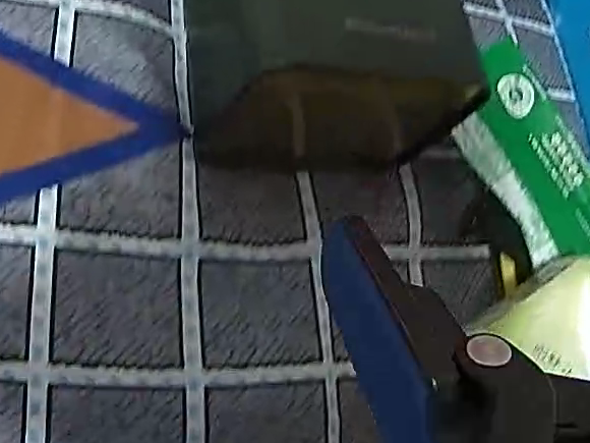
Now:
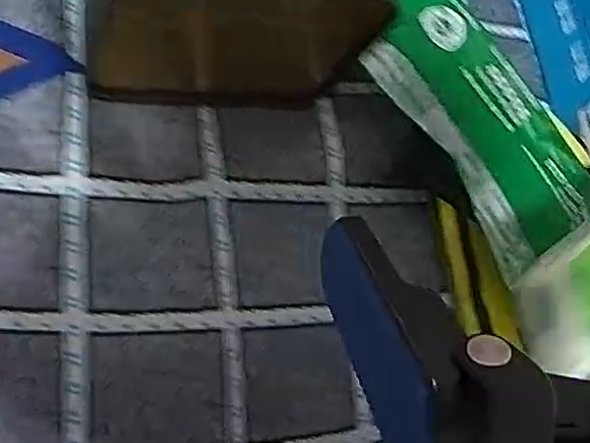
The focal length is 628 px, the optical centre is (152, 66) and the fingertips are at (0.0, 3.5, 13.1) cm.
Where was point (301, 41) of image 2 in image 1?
[387, 110]
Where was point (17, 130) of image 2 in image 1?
[133, 195]
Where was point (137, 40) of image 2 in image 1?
[253, 112]
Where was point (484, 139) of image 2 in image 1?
[545, 203]
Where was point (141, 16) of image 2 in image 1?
[267, 95]
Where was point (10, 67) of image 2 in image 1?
[125, 133]
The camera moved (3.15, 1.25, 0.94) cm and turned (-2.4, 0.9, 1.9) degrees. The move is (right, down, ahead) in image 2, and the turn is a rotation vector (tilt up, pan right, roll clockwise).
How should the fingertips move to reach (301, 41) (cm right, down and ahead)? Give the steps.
Match in image 1: (387, 110)
Lens distortion: too large to triangulate
Estimated depth ≈ 17.0 cm
Right of the camera = (x - centre x) · depth / focal length = (301 - 152) · 17.0 / 628 = 4.0 cm
Down from the camera = (y - centre y) · depth / focal length = (41 - 66) · 17.0 / 628 = -0.7 cm
From the fingertips = (right, down, depth) - fingertips = (4.0, -0.7, 17.0) - (0.0, 3.5, 13.1) = (4.0, -4.2, 3.9) cm
Would the fingertips close on that exact spot? no
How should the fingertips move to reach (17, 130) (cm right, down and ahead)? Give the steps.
Match in image 1: (133, 195)
Lens distortion: small
With the camera's turn undone = (133, 195) rotated by (2.4, -0.9, -1.9) degrees = (127, 169)
Disparity in x = 127 - 17 = 110 px
Pixels from centre = 127 - 152 = -25 px
Depth = (focal length · move right - pixels from centre · move ahead) / disparity = (628 · 3.15 - (-25) · 0.94) / 110 = (1978.2 - (-23.5)) / 110 = 2001.7 / 110 = 18.2 cm
Right of the camera = (x - centre x) · depth / focal length = (17 - 152) · 18.2 / 628 = -3.9 cm
Down from the camera = (y - centre y) · depth / focal length = (130 - 66) · 18.2 / 628 = 1.9 cm
From the fingertips = (right, down, depth) - fingertips = (-3.9, 1.9, 18.2) - (0.0, 3.5, 13.1) = (-3.9, -1.6, 5.1) cm
Would the fingertips close on that exact spot? no
